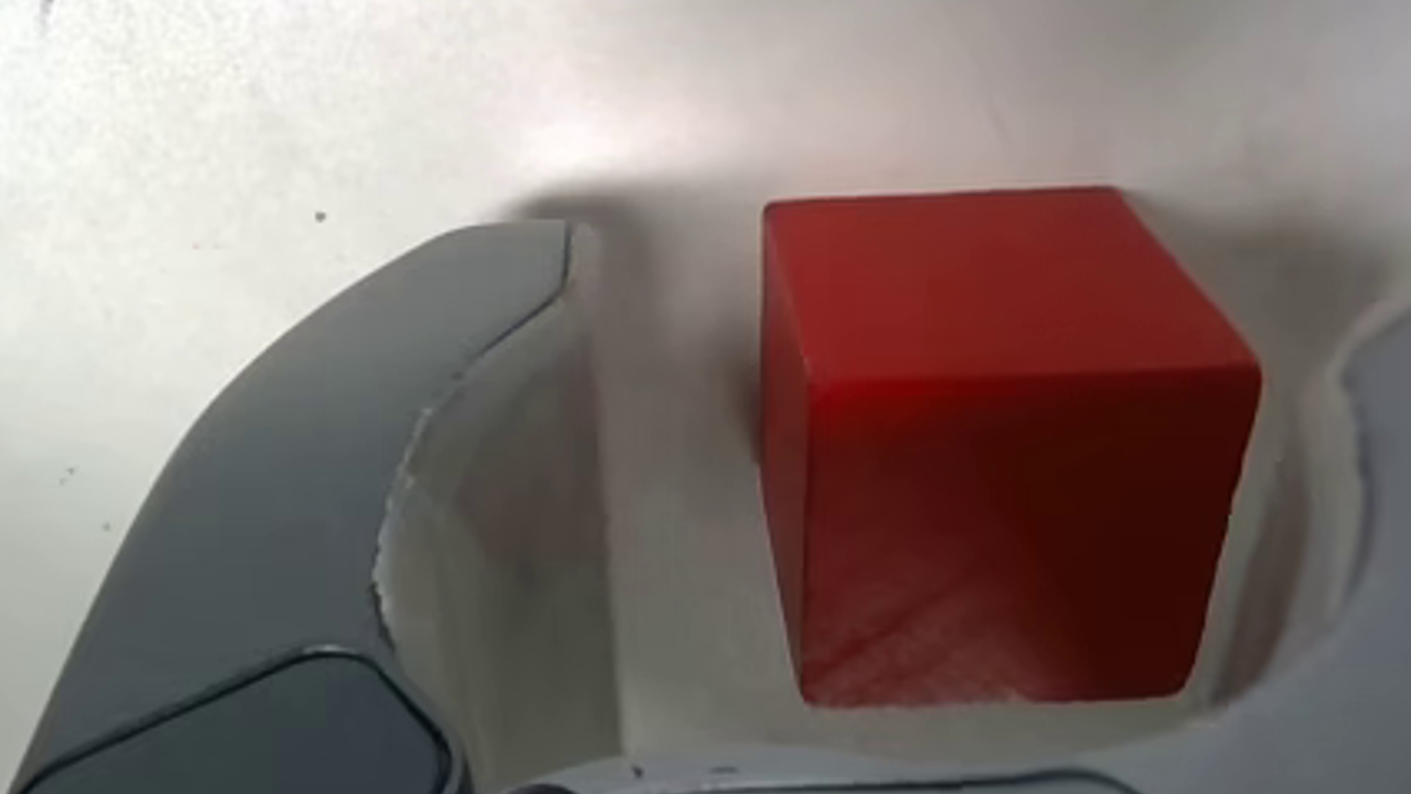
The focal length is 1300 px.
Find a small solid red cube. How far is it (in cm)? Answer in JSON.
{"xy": [1007, 403], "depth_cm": 11.4}
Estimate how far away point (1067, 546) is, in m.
0.121
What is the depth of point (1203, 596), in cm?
12.4
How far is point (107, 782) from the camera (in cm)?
7.0
